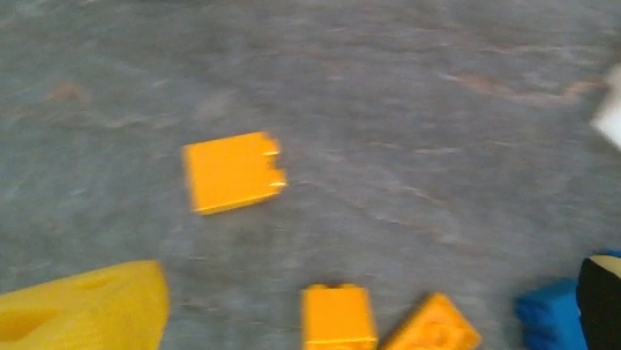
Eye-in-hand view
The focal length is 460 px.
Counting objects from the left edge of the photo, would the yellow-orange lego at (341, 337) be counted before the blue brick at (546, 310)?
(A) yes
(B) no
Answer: A
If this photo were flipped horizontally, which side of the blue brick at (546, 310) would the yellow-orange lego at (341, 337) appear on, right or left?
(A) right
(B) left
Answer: A
